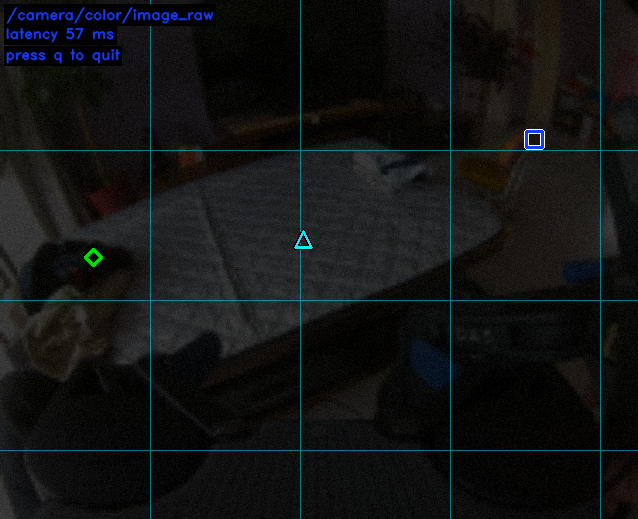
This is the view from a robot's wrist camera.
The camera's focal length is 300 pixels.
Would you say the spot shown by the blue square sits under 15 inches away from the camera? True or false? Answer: False
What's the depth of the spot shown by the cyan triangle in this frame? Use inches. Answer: 23.9 inches
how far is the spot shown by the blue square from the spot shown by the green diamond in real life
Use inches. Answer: 58.1 inches
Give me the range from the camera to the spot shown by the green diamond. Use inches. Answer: 18.4 inches
